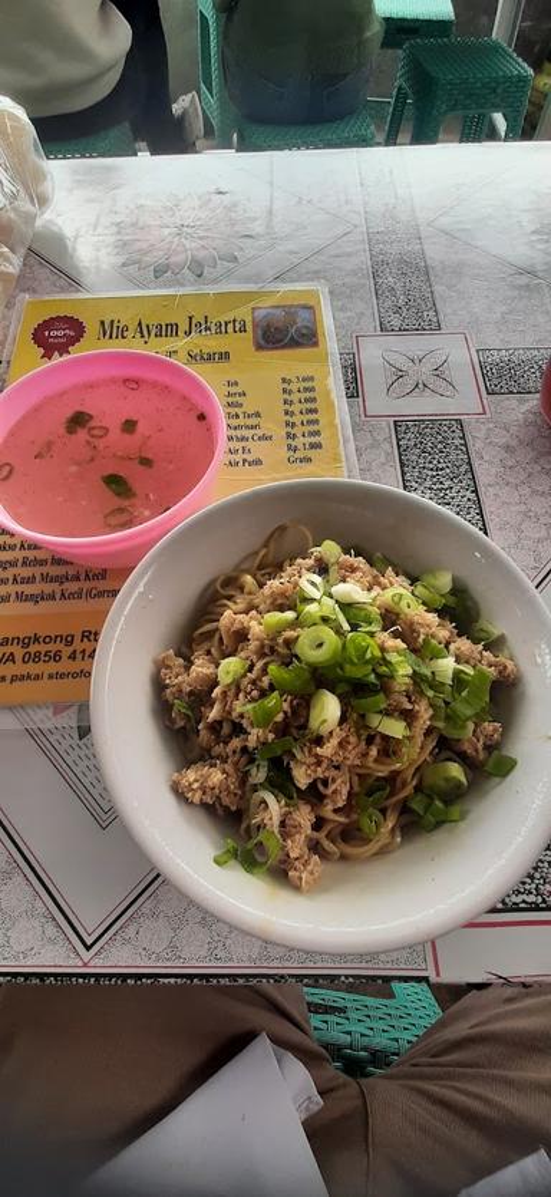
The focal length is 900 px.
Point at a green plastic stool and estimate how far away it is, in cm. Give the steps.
Pixel: (459, 88)
Edges: (393, 96), (531, 78)
Span in the image = sqrt((531 - 393)^2 + (96 - 78)^2) = 139 px
Actual span: about 28.0 cm
Distance = focal length * actual span / span in the image = 900 * 28.0 / 139 = 181.3 cm
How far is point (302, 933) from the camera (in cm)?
61.4
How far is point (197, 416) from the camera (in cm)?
93.0
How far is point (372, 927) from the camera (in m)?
0.61
